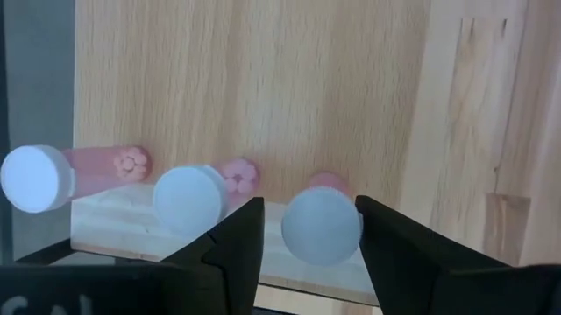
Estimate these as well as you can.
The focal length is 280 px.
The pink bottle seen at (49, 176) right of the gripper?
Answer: Nope
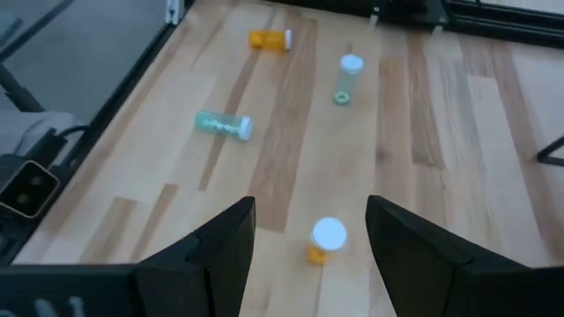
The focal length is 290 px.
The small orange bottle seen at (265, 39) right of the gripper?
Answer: Nope
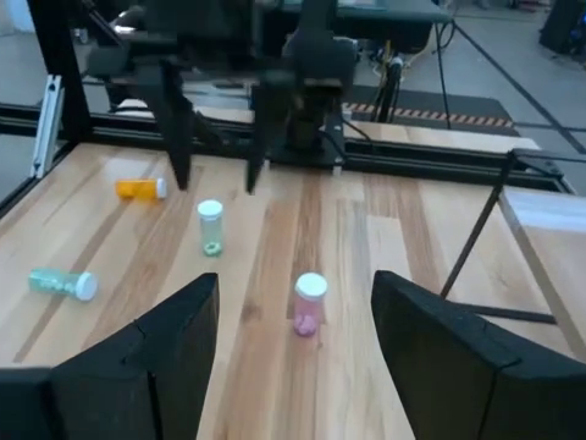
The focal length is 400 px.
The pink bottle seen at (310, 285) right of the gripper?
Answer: Yep
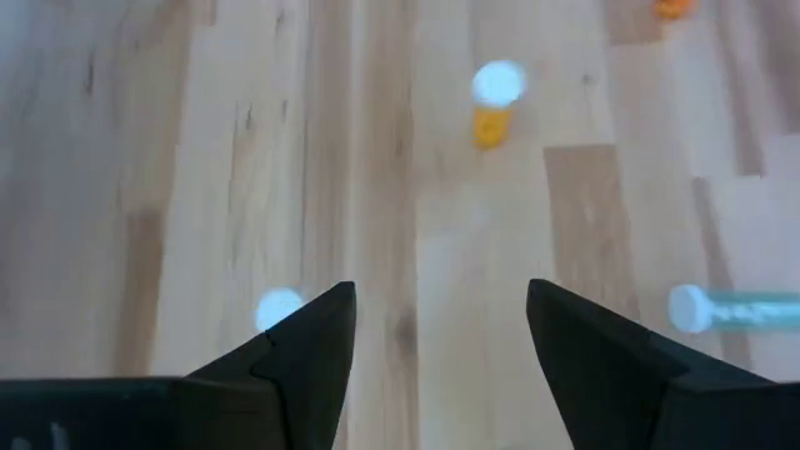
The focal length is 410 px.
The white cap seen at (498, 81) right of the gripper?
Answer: Yep
